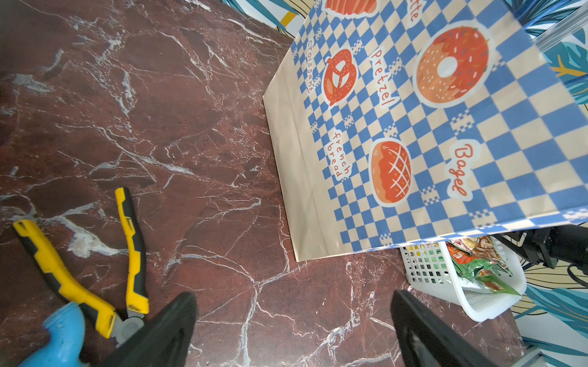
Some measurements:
I need the distance between the fingertips and the checkered paper bag at (413,127).
[1] 5.8 inches
[2] 2.9 inches
[3] 4.1 inches
-> 1
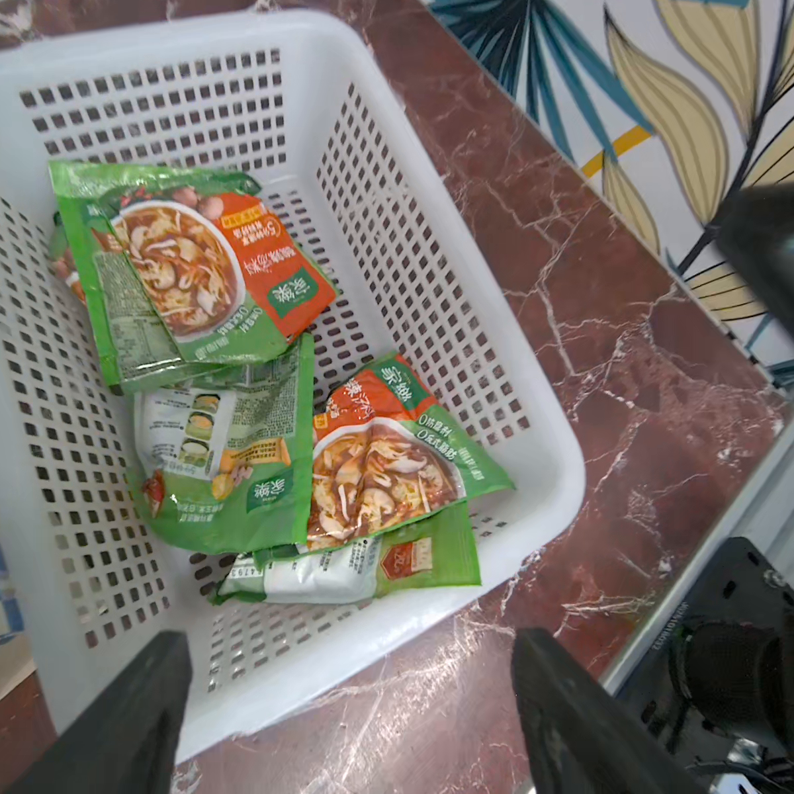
I need the distance between the fingertips and the white basket at (142,41).
[1] 26.9 inches
[2] 55.3 inches
[3] 113.6 inches
[4] 13.1 inches
-> 4
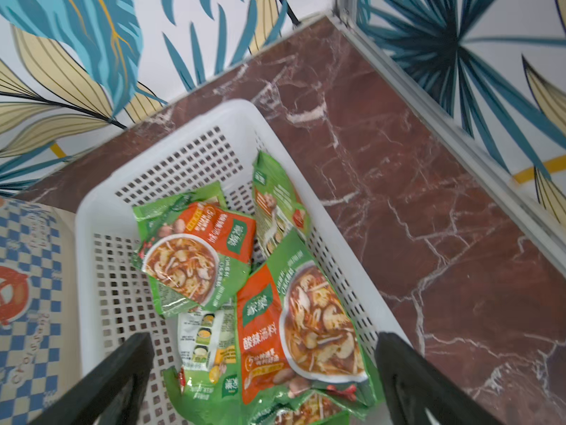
I need the distance between the fingertips and the white basket at (105,227).
[1] 21.3 inches
[2] 12.3 inches
-> 2
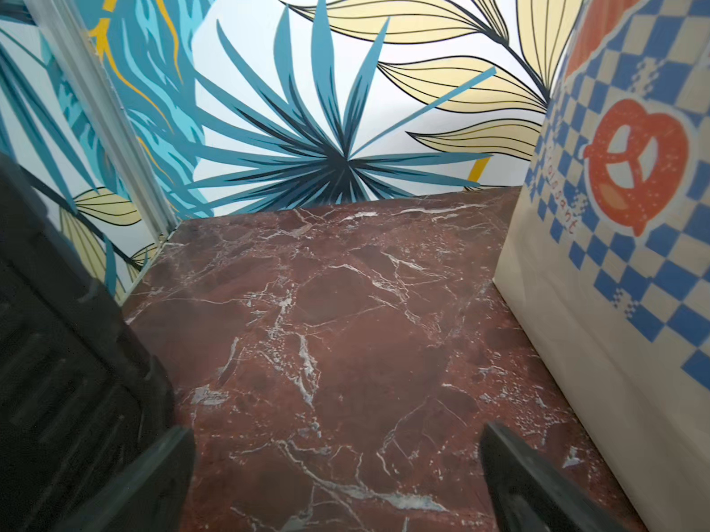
I need the distance between the fingertips and the black ribbed case at (1,324).
[1] 9.9 inches
[2] 5.4 inches
-> 2
